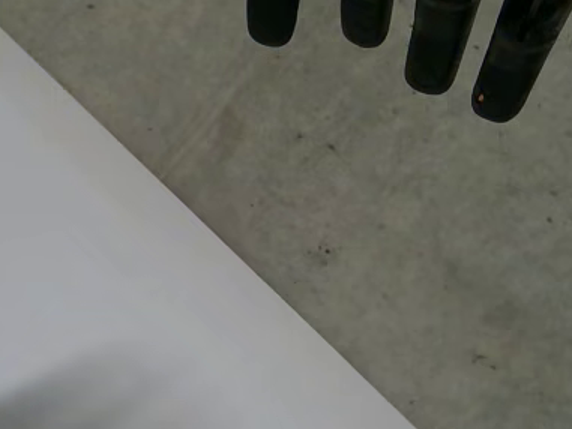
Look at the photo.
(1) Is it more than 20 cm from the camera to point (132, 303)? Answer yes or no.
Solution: Yes
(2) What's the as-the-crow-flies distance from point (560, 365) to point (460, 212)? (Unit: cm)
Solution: About 19.3 cm
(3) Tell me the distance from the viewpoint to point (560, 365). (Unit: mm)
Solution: About 631 mm
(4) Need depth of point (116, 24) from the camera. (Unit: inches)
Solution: About 28.7 in
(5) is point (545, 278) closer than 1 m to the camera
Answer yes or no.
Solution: Yes
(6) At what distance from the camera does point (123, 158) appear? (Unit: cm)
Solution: About 68.8 cm
